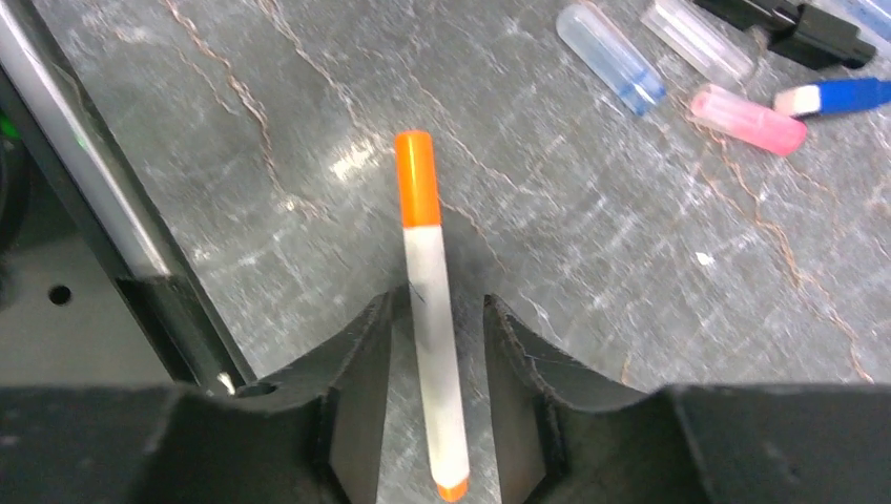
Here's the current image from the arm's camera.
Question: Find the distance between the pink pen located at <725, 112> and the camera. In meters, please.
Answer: The pink pen located at <725, 112> sits about 0.155 m away.

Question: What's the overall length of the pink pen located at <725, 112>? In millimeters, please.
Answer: About 40 mm, I think.

